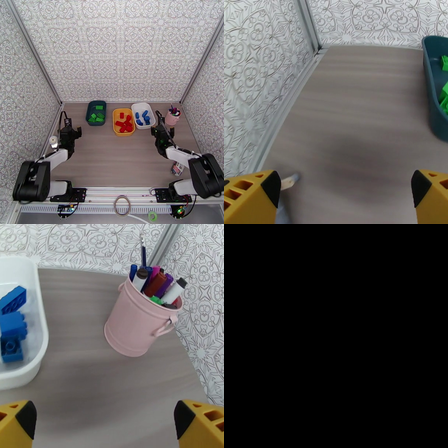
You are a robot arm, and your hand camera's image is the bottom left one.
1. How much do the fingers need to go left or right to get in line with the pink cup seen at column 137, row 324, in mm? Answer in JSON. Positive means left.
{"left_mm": -39}
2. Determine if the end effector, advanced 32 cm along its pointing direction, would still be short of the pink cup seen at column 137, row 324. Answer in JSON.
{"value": false}
